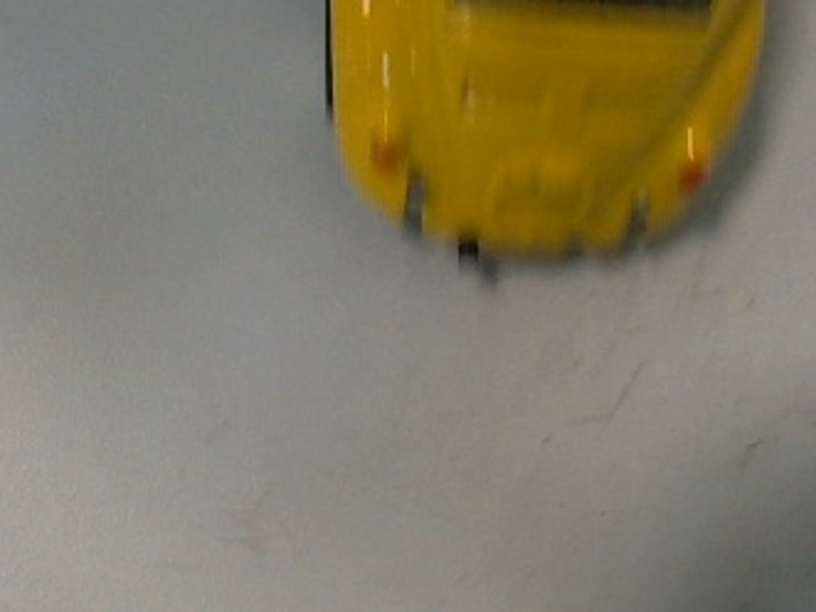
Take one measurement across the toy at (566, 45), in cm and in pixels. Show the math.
Actual size ~ 4.3 cm
Opposite edges: (326, 45), (760, 45)
Size in pixels = 760 - 326 = 434 px
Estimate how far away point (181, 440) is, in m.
0.104
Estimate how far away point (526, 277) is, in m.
0.111
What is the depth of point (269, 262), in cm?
10.7
